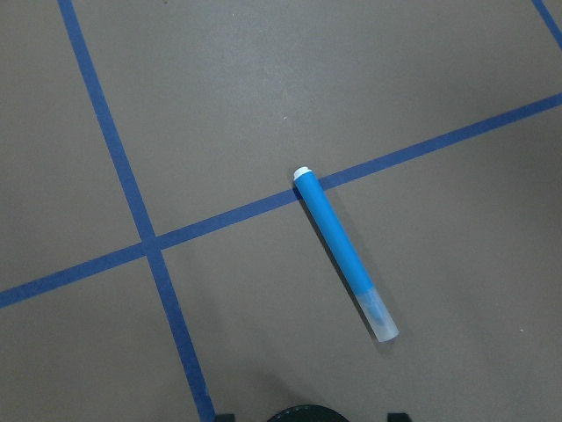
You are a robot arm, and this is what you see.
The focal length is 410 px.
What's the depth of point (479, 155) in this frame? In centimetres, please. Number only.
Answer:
32.7
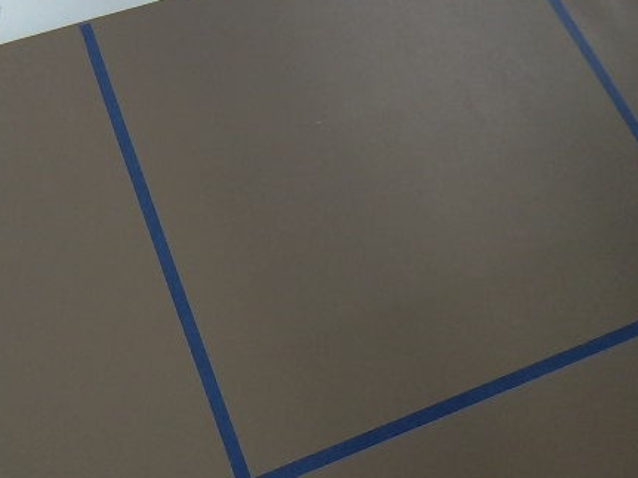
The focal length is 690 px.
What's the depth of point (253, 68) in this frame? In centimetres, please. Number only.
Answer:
57.8
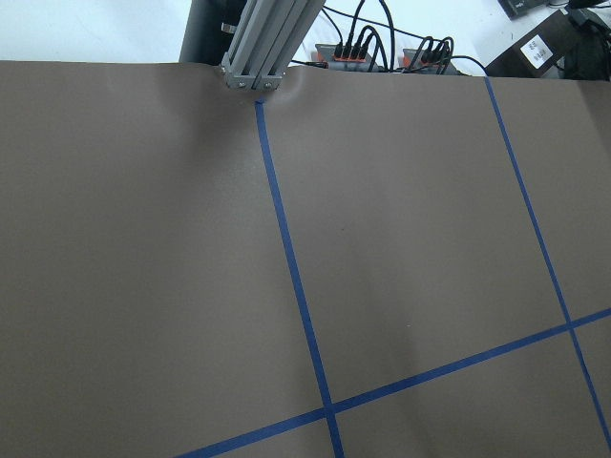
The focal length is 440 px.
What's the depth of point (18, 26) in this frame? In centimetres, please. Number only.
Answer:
54.6
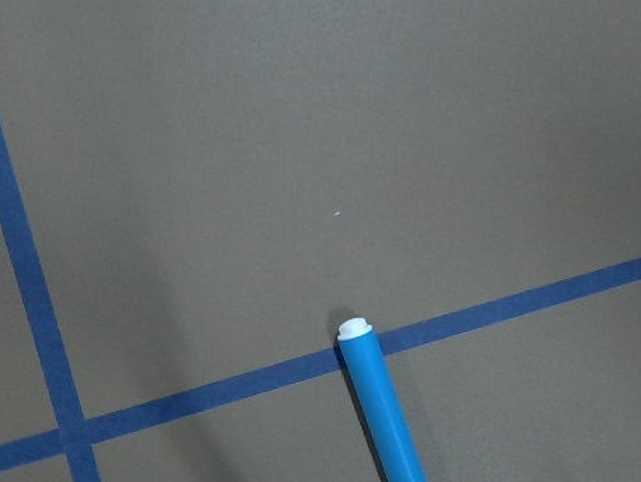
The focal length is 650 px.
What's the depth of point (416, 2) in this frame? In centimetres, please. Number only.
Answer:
29.1
